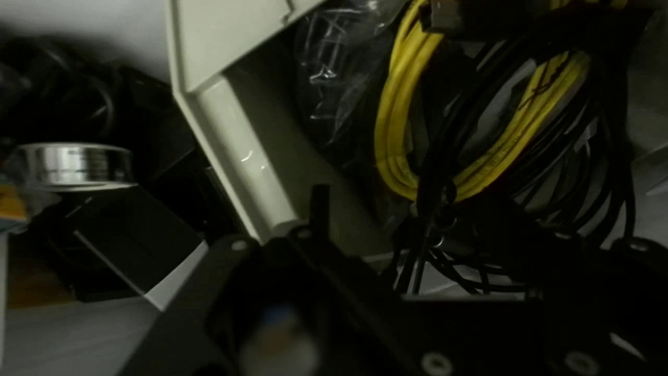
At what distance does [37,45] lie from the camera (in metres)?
0.226
